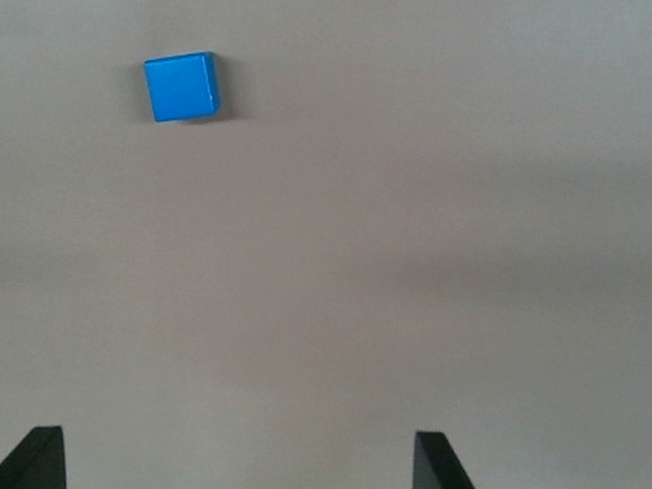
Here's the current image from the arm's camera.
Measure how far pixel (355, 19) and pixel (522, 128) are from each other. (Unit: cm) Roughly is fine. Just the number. 18
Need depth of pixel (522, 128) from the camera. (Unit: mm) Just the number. 543
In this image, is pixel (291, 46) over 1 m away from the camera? nope
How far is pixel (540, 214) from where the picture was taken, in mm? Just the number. 573
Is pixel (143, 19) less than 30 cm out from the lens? nope
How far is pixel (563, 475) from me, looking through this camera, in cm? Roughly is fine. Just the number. 68
